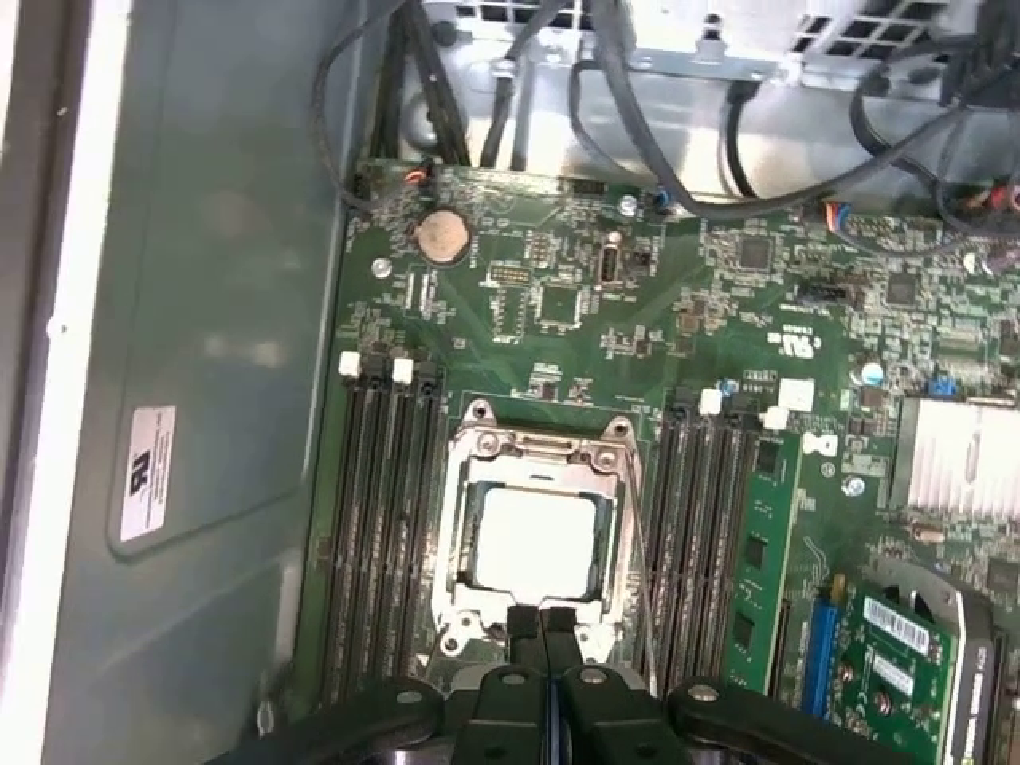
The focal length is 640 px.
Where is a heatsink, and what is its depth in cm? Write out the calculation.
Position in the image: (957, 455)
Edges: (961, 514), (975, 405)
Apparent size = sqrt((975 - 961)^2 + (514 - 405)^2) = 110 px
Actual size ≈ 4.1 cm
Distance from the camera = focal length * actual size / apparent size = 640 * 4.1 / 110 = 23.9 cm
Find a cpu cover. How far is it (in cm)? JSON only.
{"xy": [534, 456], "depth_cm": 24.5}
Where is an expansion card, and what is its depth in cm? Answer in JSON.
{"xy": [893, 654], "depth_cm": 19.8}
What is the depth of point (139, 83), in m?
0.125
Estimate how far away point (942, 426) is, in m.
0.233
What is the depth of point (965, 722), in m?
0.176
